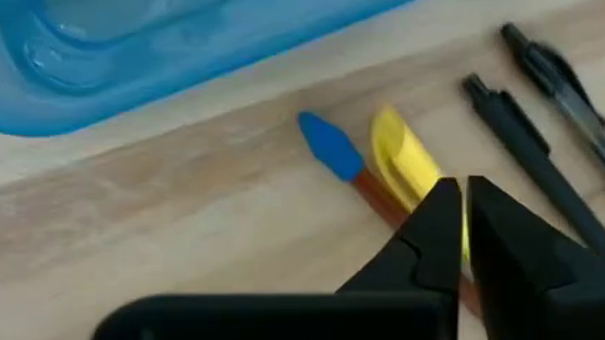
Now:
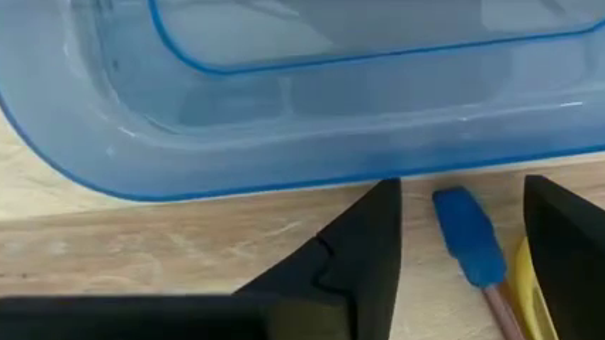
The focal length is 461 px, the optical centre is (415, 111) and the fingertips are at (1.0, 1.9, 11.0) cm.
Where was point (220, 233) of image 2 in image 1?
[134, 171]
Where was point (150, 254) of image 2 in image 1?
[86, 200]
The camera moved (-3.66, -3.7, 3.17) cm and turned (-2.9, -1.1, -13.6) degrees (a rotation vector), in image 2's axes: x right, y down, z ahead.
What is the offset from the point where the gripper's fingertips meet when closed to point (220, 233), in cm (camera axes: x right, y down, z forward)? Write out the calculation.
In image 1: (134, 171)
Lens distortion: small
Without the rotation = (134, 171) rotated by (2.9, 1.1, 13.6) degrees = (143, 81)
Shift in y = 81 − 233 = -152 px
Pixels from centre = 81 − 111 = -30 px
Depth = (focal length × move down − pixels from centre × move ahead) / shift = (461 × (-3.7) − (-30) × 3.17) / (-152) = (-1705.7 − (-95.1)) / (-152) = -1610.6 / (-152) = 10.6 cm
Right of the camera = (x − centre x) × depth / focal length = (220 − 415) × 10.6 / 461 = -4.5 cm
Down from the camera = (y − centre y) × depth / focal length = (233 − 111) × 10.6 / 461 = 2.8 cm
From the fingertips = (right, down, depth) − fingertips = (-4.5, 2.8, 10.6) − (1.0, 1.9, 11.0) = (-5.5, 0.9, -0.4) cm
Between the fingers? no
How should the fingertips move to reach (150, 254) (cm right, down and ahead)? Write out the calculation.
In image 1: (86, 200)
Lens distortion: small
Without the rotation = (86, 200) rotated by (2.9, 1.1, 13.6) degrees = (92, 98)
Shift in y = 98 − 254 = -156 px
Pixels from centre = 98 − 111 = -13 px
Depth = (focal length × move down − pixels from centre × move ahead) / shift = (461 × (-3.7) − (-13) × 3.17) / (-156) = (-1705.7 − (-41.21)) / (-156) = -1664.49 / (-156) = 10.7 cm
Right of the camera = (x − centre x) × depth / focal length = (150 − 415) × 10.7 / 461 = -6.2 cm
Down from the camera = (y − centre y) × depth / focal length = (254 − 111) × 10.7 / 461 = 3.3 cm
From the fingertips = (right, down, depth) − fingertips = (-6.2, 3.3, 10.7) − (1.0, 1.9, 11.0) = (-7.2, 1.4, -0.3) cm
Between the fingers? no
